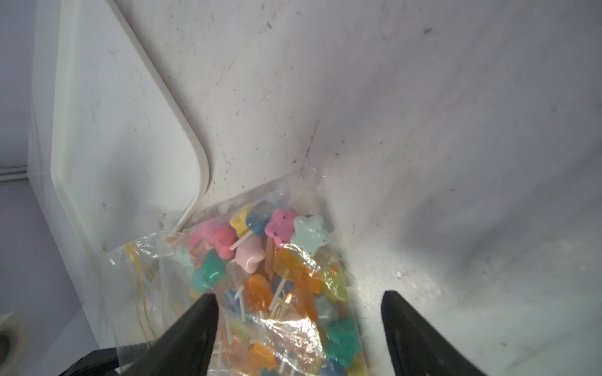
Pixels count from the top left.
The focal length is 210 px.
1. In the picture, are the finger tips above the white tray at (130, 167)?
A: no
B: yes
A
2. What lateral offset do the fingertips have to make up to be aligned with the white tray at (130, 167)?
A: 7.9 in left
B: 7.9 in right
A
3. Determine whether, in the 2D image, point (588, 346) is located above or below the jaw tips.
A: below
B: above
A
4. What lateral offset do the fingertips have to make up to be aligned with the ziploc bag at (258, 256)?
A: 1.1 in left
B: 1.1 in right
A
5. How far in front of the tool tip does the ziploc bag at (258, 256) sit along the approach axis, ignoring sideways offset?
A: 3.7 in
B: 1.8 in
B
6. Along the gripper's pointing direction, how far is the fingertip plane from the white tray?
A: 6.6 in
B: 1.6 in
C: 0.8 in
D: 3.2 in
A
